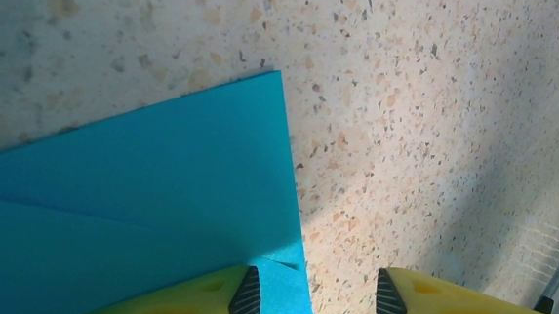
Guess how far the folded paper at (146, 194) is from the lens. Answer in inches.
2.8
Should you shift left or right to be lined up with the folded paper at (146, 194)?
left
